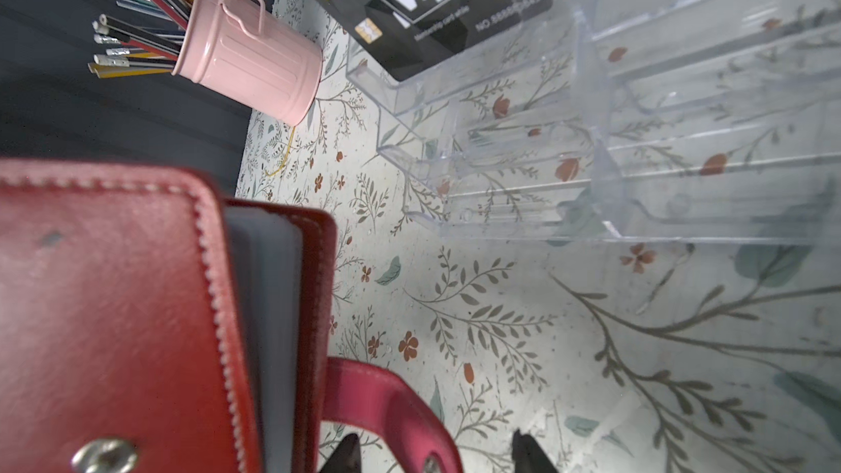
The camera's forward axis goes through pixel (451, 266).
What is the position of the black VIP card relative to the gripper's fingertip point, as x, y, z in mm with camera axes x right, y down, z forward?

(-10, -141, 37)

